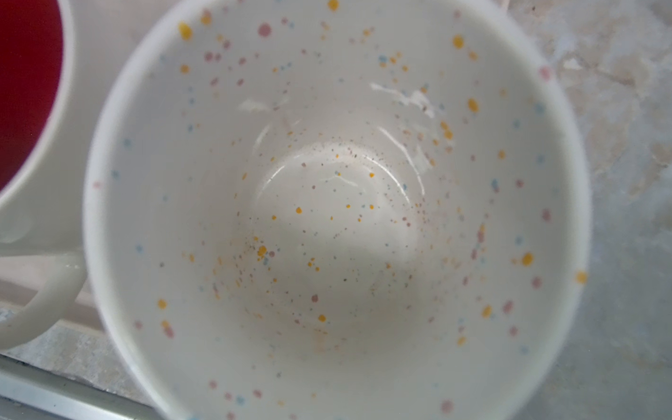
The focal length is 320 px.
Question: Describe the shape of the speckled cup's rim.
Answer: The rim is round.

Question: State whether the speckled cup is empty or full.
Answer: The speckled cup is empty.

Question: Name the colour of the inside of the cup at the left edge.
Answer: Deep red

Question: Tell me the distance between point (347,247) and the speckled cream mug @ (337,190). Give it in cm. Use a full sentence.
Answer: Between point (347,247) and the speckled cream mug @ (337,190), the distance is 2.3cm.

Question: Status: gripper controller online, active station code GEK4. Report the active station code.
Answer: GEK4

